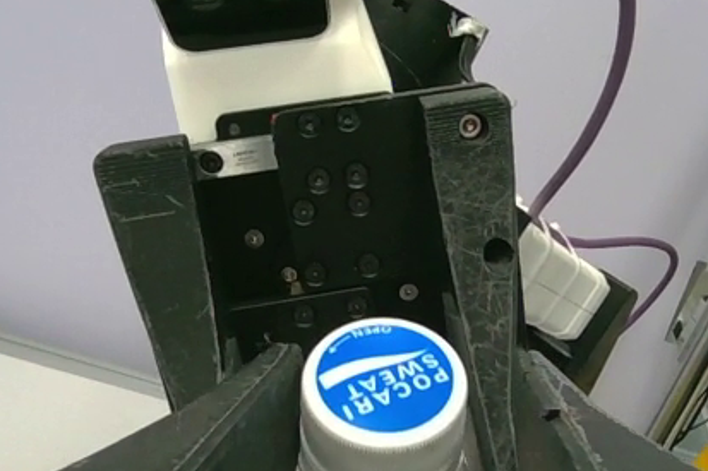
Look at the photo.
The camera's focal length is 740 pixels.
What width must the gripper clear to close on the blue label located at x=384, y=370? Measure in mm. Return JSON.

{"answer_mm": 23}

